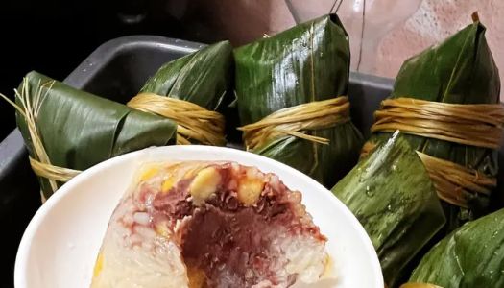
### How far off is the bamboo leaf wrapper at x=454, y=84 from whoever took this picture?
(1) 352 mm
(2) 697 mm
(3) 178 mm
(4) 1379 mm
(2)

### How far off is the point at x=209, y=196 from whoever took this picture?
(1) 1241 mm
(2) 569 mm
(2)

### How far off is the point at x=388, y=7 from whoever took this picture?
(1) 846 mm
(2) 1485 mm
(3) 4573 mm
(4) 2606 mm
(1)

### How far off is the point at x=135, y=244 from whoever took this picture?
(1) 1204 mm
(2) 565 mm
(2)

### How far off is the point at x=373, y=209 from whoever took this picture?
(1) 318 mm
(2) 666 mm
(2)

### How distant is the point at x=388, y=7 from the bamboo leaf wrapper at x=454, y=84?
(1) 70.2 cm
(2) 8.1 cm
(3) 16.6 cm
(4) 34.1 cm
(3)

